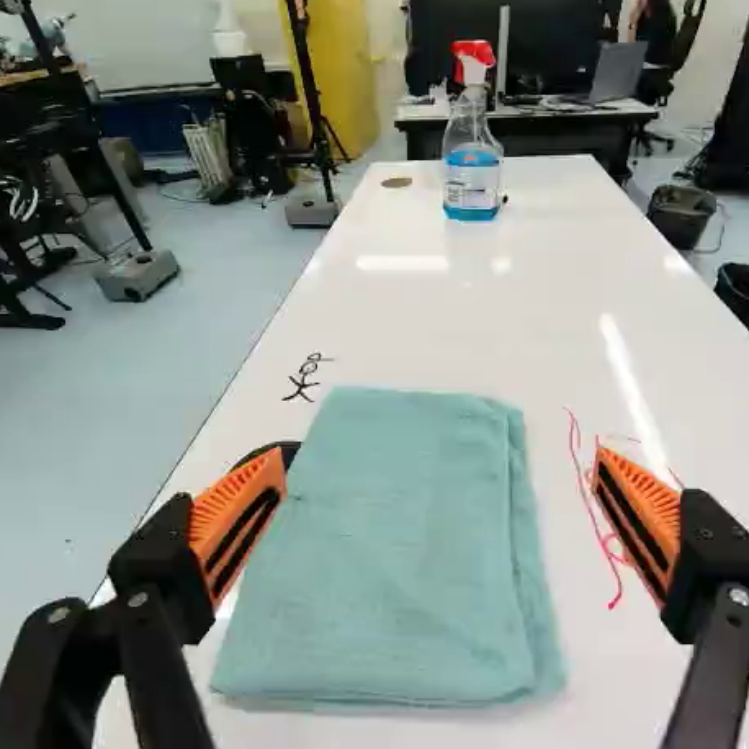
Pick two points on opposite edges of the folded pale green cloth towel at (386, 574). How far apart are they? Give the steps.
True size ≈ 24.2 cm
Edge pixels: (385, 389), (388, 705)
Size in the image = √((388 - 385)² + (705 - 389)²) = 316 px
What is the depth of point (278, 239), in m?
2.618
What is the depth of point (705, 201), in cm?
189.2
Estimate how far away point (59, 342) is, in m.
1.853
